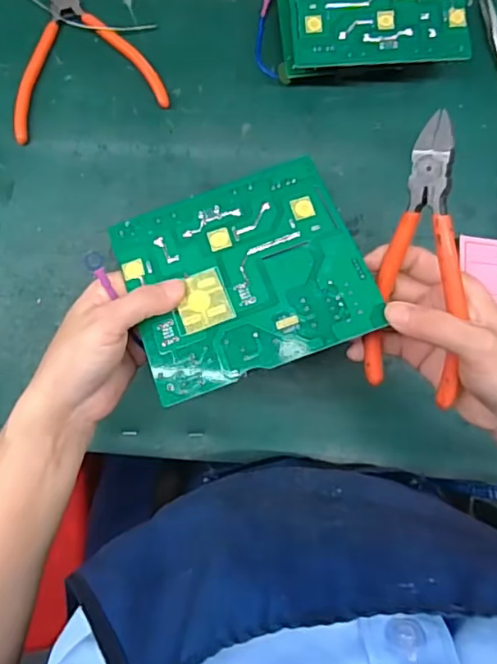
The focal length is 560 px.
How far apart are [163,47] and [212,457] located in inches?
13.23

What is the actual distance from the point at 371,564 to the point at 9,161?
0.39 meters

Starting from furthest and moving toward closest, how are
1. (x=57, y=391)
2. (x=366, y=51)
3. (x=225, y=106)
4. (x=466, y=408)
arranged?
1. (x=225, y=106)
2. (x=366, y=51)
3. (x=466, y=408)
4. (x=57, y=391)

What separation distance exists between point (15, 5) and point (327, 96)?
0.27 metres

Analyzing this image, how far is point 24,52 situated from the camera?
1.379 feet

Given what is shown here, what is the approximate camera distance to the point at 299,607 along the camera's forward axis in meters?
0.19

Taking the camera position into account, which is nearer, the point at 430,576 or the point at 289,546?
the point at 430,576

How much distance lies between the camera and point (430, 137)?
29.4 cm

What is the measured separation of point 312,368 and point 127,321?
0.20m

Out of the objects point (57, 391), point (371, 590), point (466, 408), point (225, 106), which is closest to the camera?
point (371, 590)

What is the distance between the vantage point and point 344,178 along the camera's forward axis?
45.4 cm

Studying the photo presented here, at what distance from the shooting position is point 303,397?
17.84 inches

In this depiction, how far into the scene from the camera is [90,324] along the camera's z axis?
0.941ft

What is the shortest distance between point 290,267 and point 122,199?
0.19 m

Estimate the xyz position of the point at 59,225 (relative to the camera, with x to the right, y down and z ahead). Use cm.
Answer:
(-15.4, -8.7, 43.2)

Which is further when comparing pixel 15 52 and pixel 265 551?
pixel 15 52

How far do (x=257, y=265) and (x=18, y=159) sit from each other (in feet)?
0.80

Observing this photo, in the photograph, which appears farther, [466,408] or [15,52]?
[15,52]

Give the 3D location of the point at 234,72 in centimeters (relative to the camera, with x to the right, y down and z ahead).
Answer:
(-1.2, -21.6, 44.0)

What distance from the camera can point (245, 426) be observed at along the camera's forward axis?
448mm

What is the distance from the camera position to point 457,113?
0.46 m

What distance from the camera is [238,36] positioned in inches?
17.31

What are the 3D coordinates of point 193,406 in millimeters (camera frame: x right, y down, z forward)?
(-44, 57, 446)
